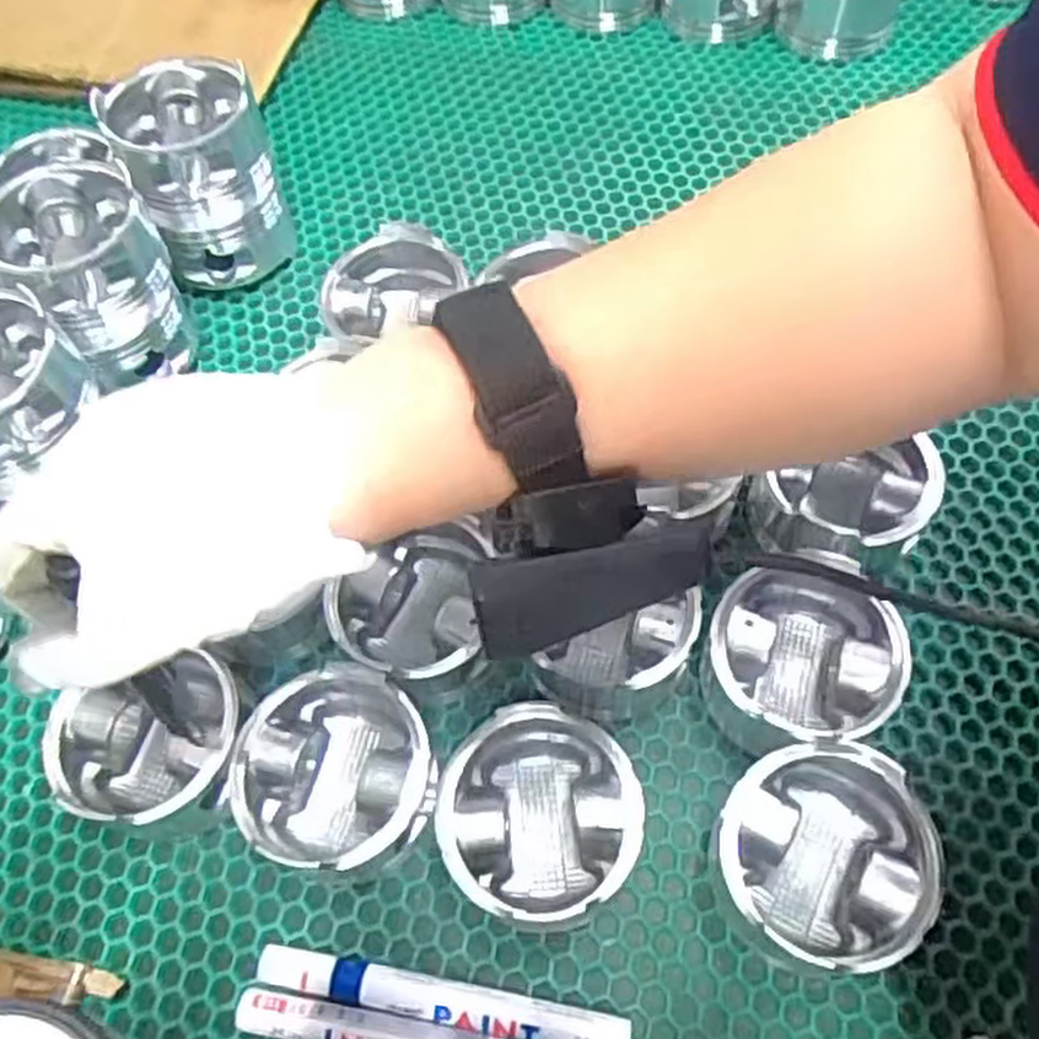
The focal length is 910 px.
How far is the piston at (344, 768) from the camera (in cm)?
37.7
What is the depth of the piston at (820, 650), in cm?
39.0
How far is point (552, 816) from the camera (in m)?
0.34
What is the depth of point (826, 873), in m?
0.33
